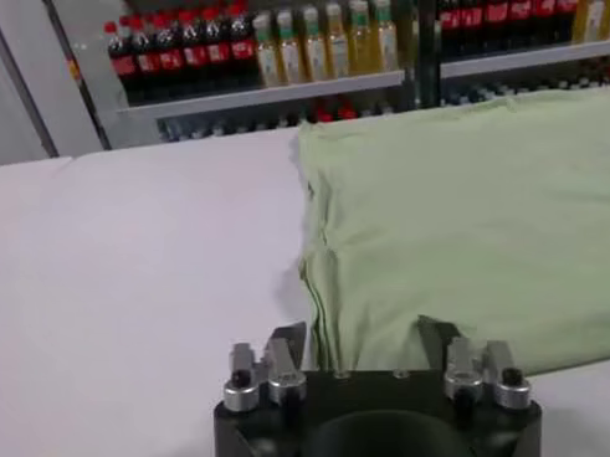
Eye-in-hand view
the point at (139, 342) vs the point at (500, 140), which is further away It's the point at (500, 140).
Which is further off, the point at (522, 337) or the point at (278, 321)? The point at (278, 321) is deeper.
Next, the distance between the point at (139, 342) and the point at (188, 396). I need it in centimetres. Around 6.6 cm.
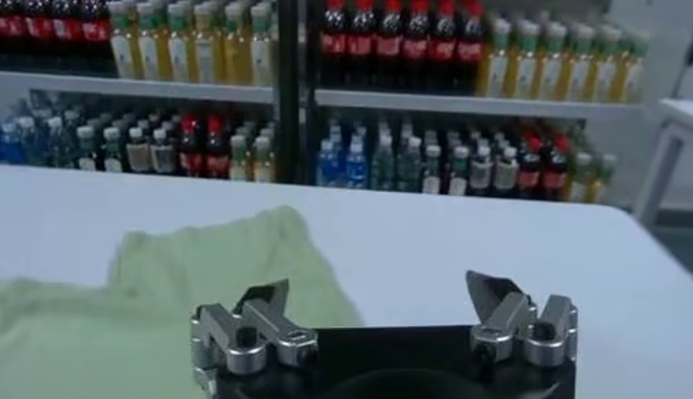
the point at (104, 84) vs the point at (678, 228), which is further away It's the point at (678, 228).
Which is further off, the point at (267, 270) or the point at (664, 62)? The point at (664, 62) is deeper.
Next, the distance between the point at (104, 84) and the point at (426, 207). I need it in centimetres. Around 105.8 cm.
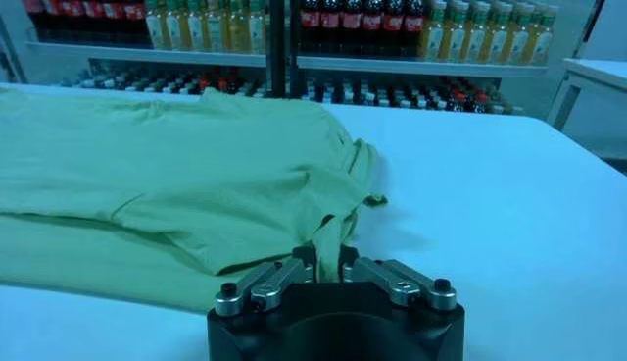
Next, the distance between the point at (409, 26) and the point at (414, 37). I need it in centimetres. Around 4.9 cm.
